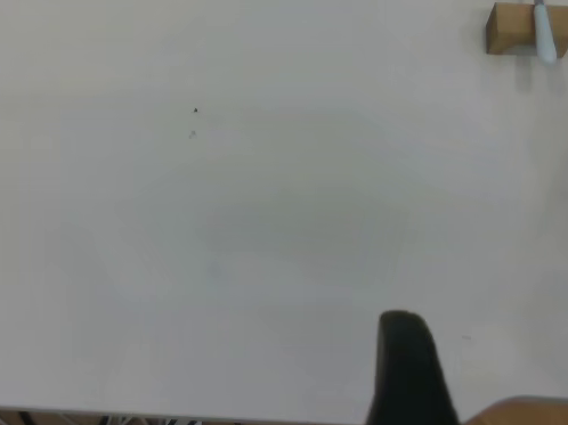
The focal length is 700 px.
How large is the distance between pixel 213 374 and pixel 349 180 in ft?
0.575

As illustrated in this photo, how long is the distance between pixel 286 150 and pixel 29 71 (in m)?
0.225

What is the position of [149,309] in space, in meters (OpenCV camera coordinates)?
(-0.094, 0.068, 0.491)

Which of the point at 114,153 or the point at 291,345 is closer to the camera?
the point at 291,345

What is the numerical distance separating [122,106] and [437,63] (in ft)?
0.850

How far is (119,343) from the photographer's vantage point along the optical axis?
482 millimetres

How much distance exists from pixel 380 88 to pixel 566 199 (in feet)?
0.545

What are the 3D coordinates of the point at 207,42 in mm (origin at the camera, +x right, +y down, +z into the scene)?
(-65, -144, 588)

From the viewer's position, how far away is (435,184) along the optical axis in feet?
1.734

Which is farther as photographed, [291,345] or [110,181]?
[110,181]

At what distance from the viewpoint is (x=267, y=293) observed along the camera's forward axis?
495 mm

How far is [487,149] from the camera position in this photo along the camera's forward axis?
0.540 meters

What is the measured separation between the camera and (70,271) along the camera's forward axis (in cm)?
50.4

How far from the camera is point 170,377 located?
0.472 meters

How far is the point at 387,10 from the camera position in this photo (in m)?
0.599

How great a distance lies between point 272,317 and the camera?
48.8 cm

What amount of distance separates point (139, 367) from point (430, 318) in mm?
201

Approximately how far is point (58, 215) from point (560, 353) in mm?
368

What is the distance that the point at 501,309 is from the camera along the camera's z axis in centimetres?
48.7

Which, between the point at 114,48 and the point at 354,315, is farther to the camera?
the point at 114,48

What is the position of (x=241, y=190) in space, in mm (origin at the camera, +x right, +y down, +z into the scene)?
(-32, -16, 529)
